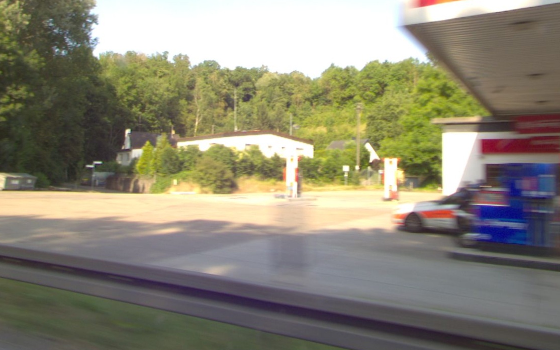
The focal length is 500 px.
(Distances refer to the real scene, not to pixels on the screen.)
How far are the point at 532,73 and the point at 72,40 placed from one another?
57166 millimetres

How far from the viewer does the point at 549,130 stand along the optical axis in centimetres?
1138

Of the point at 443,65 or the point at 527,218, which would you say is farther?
the point at 443,65

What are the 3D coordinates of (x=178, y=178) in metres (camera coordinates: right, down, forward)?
(-11.08, 0.36, 52.89)

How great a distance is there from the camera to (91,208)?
2178 cm

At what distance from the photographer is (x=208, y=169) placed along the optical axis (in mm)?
44165

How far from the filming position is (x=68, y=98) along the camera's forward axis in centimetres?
6069

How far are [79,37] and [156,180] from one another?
2007 cm

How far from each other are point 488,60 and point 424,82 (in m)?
51.1

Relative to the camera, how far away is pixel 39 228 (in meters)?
14.1

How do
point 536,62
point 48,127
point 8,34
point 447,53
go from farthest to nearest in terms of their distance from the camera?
point 48,127
point 8,34
point 536,62
point 447,53

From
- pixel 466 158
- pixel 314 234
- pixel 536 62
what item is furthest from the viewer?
pixel 466 158

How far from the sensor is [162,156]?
179 feet

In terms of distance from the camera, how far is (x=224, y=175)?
45.5 m

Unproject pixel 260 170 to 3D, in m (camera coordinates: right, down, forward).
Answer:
(-2.40, -0.50, 58.90)

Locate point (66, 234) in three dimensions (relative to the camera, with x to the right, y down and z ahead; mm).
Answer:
(-5865, 1576, 13263)

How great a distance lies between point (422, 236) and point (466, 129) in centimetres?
919

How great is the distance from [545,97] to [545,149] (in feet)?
6.55

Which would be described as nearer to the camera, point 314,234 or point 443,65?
point 443,65

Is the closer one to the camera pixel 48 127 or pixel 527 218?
pixel 527 218

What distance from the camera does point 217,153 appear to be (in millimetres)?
54274

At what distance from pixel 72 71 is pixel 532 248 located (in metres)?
59.4

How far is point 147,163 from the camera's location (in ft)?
200
